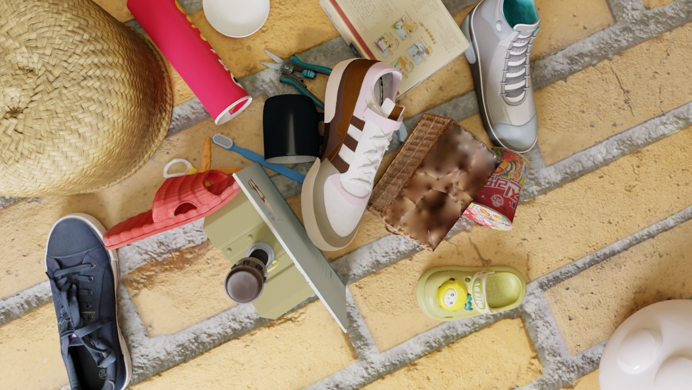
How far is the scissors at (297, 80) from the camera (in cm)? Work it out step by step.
Opposite edges: (264, 50), (330, 73)
True span across the line of sight ≈ 11.2 cm
Span in pixels = √((330 − 264)² + (73 − 50)²) = 70 px
Focal length ≈ 500 px
Depth = focal length × true span ÷ span in pixels = 500 × 11.2 ÷ 70 = 80.0 cm
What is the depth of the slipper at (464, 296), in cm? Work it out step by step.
Opposite edges: (415, 293), (525, 293)
True span across the line of sight ≈ 17.9 cm
Span in pixels = 525 − 415 = 110 px
Depth = focal length × true span ÷ span in pixels = 500 × 17.9 ÷ 110 = 81.4 cm
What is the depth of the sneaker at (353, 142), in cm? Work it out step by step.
Opposite edges: (375, 60), (329, 250)
True span across the line of sight ≈ 28.6 cm
Span in pixels = √((375 − 329)² + (250 − 60)²) = 195 px
Depth = focal length × true span ÷ span in pixels = 500 × 28.6 ÷ 195 = 73.3 cm
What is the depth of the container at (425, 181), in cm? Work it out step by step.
Opposite edges: (466, 129), (395, 234)
True span across the line of sight ≈ 19.5 cm
Span in pixels = √((466 − 395)² + (234 − 129)²) = 127 px
Depth = focal length × true span ÷ span in pixels = 500 × 19.5 ÷ 127 = 76.8 cm
